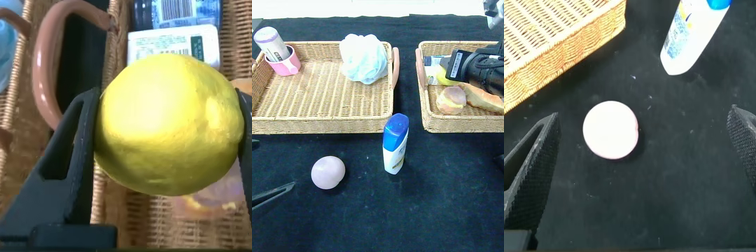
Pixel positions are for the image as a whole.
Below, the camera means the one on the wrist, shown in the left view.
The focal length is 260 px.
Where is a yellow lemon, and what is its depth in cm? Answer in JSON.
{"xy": [167, 125], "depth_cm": 9.6}
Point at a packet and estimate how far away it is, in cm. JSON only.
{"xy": [174, 40], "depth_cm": 22.3}
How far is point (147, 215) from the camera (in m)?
0.229
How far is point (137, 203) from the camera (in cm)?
23.1
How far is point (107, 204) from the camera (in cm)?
18.7
